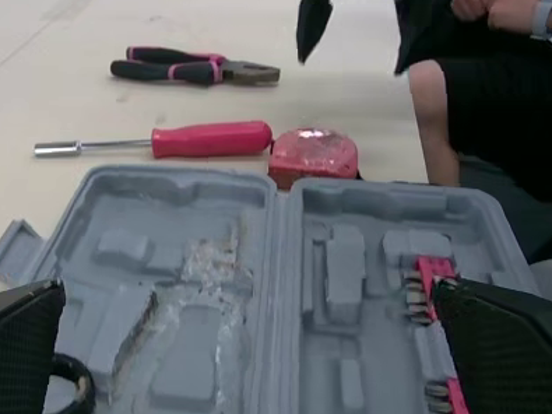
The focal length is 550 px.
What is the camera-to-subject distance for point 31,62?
0.533m

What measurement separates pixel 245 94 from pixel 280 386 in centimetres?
31.8

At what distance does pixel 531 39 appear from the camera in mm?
992

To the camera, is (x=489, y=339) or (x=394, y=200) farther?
(x=394, y=200)

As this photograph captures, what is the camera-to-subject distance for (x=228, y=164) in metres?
0.395

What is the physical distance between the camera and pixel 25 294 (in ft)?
0.262

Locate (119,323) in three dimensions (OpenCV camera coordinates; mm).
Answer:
(-73, 54, 246)

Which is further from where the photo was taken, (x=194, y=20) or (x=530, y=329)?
(x=194, y=20)

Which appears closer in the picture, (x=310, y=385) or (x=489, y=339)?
(x=489, y=339)

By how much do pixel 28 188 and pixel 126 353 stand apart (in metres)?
0.173

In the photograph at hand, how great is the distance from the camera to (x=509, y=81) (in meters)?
0.943

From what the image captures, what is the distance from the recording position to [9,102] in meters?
0.458

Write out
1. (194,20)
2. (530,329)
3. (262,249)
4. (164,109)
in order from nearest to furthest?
(530,329), (262,249), (164,109), (194,20)

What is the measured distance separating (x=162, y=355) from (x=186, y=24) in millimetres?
479

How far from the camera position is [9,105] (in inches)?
17.93

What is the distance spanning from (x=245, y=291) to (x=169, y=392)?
0.069m

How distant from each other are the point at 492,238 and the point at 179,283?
0.173 m

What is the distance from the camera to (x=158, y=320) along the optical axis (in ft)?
0.844

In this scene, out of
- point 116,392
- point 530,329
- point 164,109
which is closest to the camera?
point 530,329

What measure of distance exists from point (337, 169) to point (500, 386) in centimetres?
28.4

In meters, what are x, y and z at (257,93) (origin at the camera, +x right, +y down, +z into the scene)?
(-0.018, -0.099, 0.490)

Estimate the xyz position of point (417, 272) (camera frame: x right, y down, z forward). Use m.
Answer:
(0.071, 0.034, 0.289)

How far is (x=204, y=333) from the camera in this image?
254 mm
